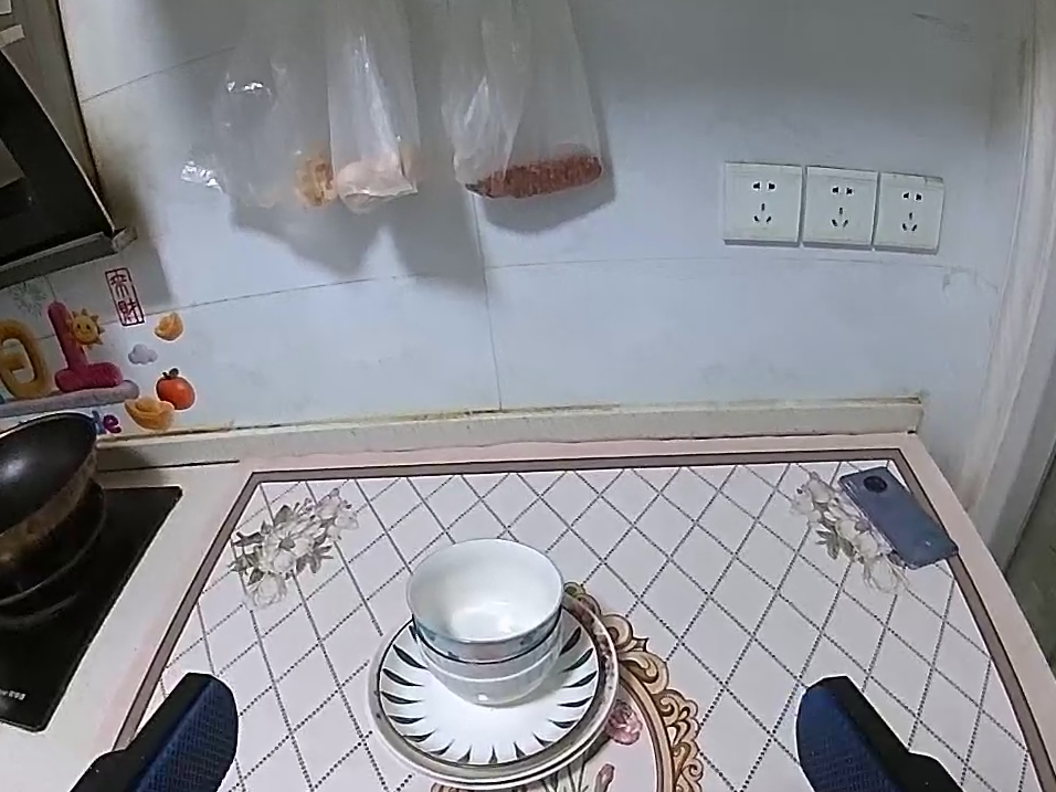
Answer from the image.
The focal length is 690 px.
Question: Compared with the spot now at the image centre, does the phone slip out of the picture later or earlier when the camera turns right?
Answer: Later.

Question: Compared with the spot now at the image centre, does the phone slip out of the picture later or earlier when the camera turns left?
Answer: Earlier.

